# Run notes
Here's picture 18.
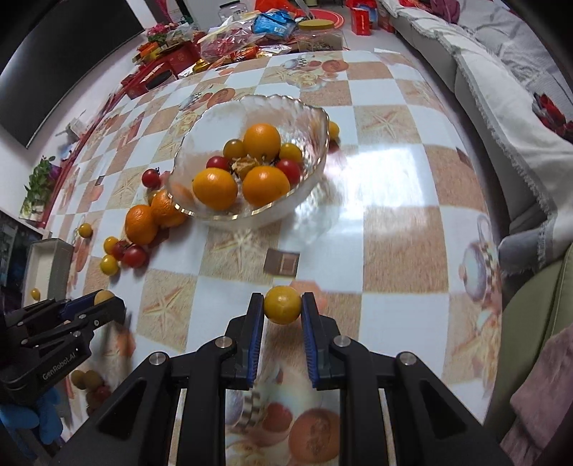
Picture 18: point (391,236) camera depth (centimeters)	14.5
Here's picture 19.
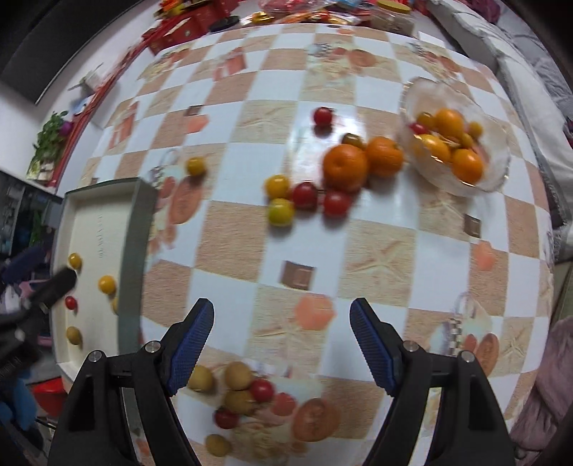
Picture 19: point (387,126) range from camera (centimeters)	18.4
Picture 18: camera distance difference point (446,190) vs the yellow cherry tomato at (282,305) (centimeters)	3.2
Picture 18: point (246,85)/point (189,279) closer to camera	point (189,279)
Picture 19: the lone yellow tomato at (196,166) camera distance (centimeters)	19.2
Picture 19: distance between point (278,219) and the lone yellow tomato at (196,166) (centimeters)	10.1
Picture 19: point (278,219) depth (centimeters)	17.0
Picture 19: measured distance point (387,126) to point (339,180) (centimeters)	10.2
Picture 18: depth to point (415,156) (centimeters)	15.8
